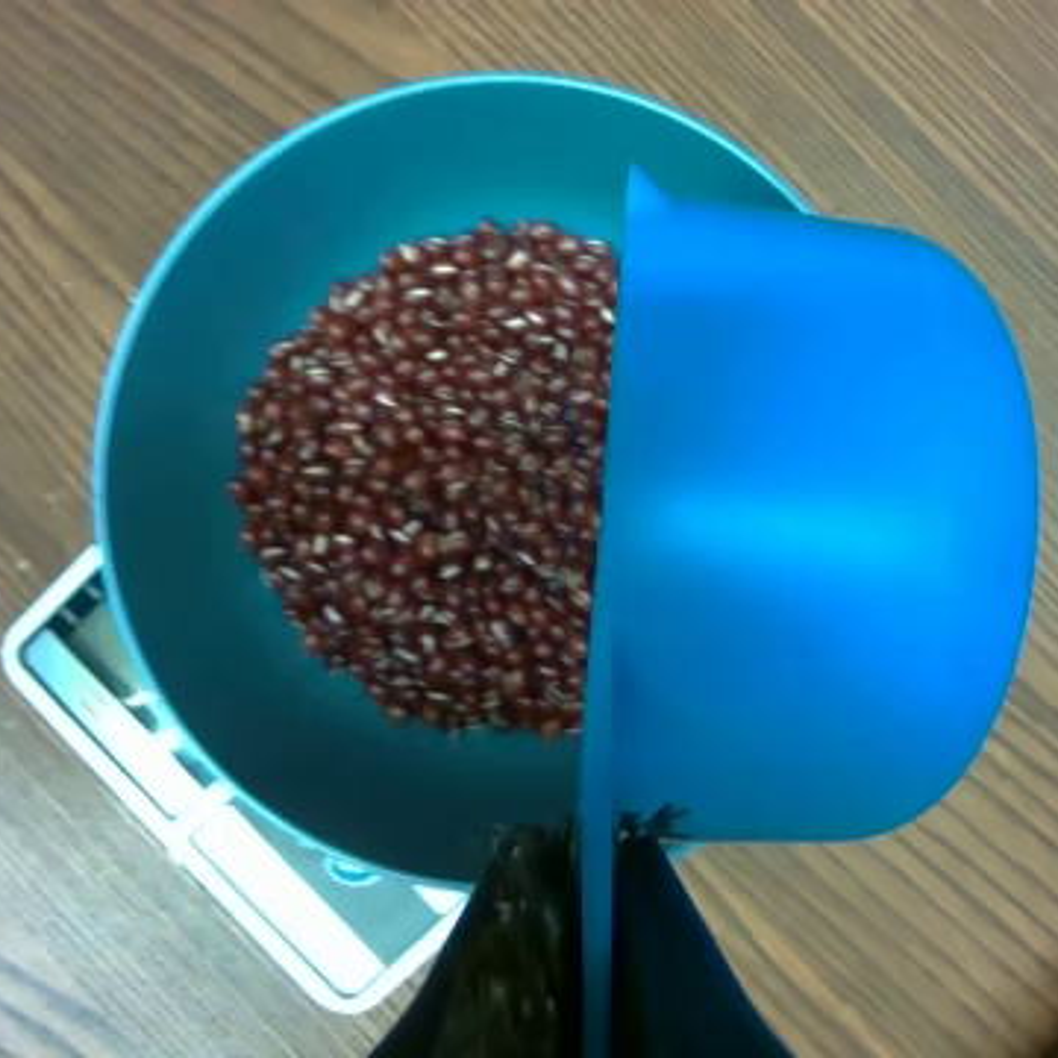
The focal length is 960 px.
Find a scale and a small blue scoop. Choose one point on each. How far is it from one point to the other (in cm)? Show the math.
Scale: at (348, 924), depth ≈ 27.5 cm
Small blue scoop: at (818, 542), depth ≈ 10.0 cm
Offset in the image plane ≈ 14.9 cm
Depth offset = 27.5 − 10.0 = 17.5 cm
Straight-line distance = √(offset in the image plane² + depth offset²) = √(14.9² + 17.5²) = 23.0 cm
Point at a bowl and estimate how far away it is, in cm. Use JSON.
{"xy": [451, 151], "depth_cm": 21.2}
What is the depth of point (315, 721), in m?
0.225
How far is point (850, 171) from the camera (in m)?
0.300
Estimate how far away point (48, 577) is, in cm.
28.9
